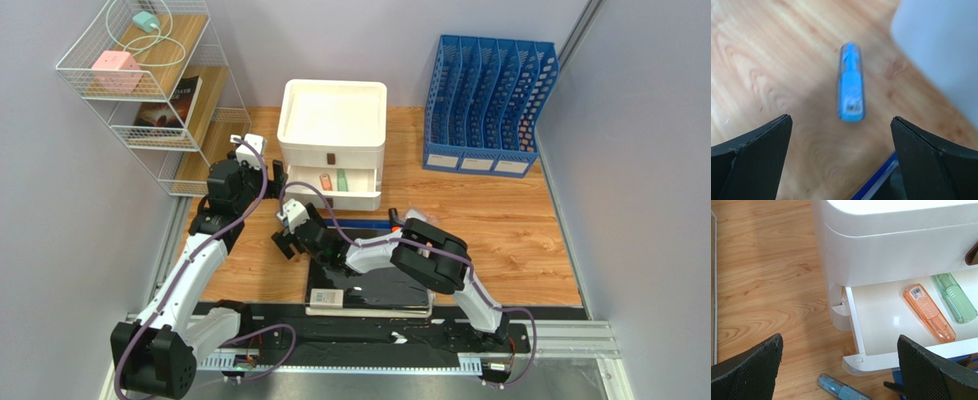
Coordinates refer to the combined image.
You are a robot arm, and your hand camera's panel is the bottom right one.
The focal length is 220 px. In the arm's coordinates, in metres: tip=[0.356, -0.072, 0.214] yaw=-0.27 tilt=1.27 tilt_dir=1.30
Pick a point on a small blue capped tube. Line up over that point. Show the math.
Small blue capped tube: pixel (844, 394)
Where the gripper would land: (840, 375)
Error right in the picture ≈ 0.007 m
Error up in the picture ≈ -0.028 m
Picture right, in the arm's axes = (cos(yaw), sin(yaw)) = (cos(-0.27), sin(-0.27)) = (0.964, -0.267)
Picture up, in the arm's axes = (-sin(yaw), cos(yaw)) = (0.267, 0.964)
Move = error right · picture right + error up · picture up = 0.007 · (0.964, -0.267) + (-0.028) · (0.267, 0.964) = (-0.001, -0.029) m
Goal = tip + move = (0.356, -0.072) + (-0.001, -0.029) = (0.355, -0.101) m
Length of the move = √((-0.001)² + (-0.029)²) = 0.029 m
Lined up to begin with (within 0.02 m)? 0.029 ≥ 0.02, so no
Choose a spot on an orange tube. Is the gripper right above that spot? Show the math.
Orange tube: pixel (929, 313)
Where the gripper would land: (840, 375)
Error right in the picture ≈ 0.110 m
Error up in the picture ≈ 0.065 m
Picture right, in the arm's axes = (cos(yaw), sin(yaw)) = (cos(-0.27), sin(-0.27)) = (0.964, -0.267)
Picture up, in the arm's axes = (-sin(yaw), cos(yaw)) = (0.267, 0.964)
Move = error right · picture right + error up · picture up = 0.110 · (0.964, -0.267) + 0.065 · (0.267, 0.964) = (0.123, 0.033) m
Goal = tip + move = (0.356, -0.072) + (0.123, 0.033) = (0.479, -0.039) m
Length of the move = √(0.123² + 0.033²) = 0.127 m
Lined up (within 0.02 m)? 0.127 ≥ 0.02, so no
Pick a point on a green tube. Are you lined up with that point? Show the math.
Green tube: pixel (954, 297)
Where the gripper would land: (840, 375)
Error right in the picture ≈ 0.144 m
Error up in the picture ≈ 0.086 m
Picture right, in the arm's axes = (cos(yaw), sin(yaw)) = (cos(-0.27), sin(-0.27)) = (0.964, -0.267)
Picture up, in the arm's axes = (-sin(yaw), cos(yaw)) = (0.267, 0.964)
Move = error right · picture right + error up · picture up = 0.144 · (0.964, -0.267) + 0.086 · (0.267, 0.964) = (0.162, 0.044) m
Goal = tip + move = (0.356, -0.072) + (0.162, 0.044) = (0.518, -0.028) m
Length of the move = √(0.162² + 0.044²) = 0.168 m
Lined up (within 0.02 m)? 0.168 ≥ 0.02, so no
